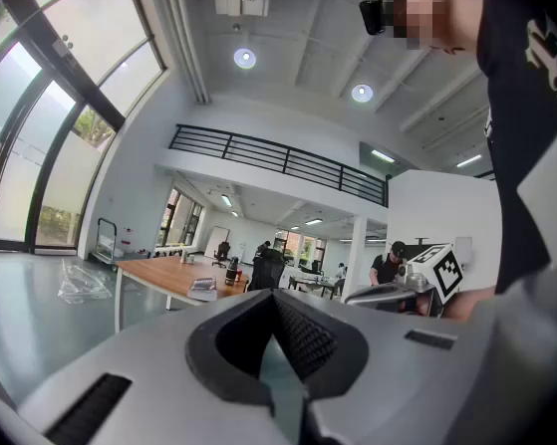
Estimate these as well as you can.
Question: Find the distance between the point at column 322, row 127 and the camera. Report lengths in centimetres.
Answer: Depth: 391.9 cm.

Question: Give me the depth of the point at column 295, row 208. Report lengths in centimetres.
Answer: 454.7 cm or so.

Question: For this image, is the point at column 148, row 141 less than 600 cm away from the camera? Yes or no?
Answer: yes

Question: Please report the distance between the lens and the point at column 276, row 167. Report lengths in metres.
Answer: Its depth is about 3.574 m.

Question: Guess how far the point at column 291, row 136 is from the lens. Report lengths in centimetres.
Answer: 376.9 cm, roughly.

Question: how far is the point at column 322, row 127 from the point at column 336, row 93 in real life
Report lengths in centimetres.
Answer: ~151.0 cm

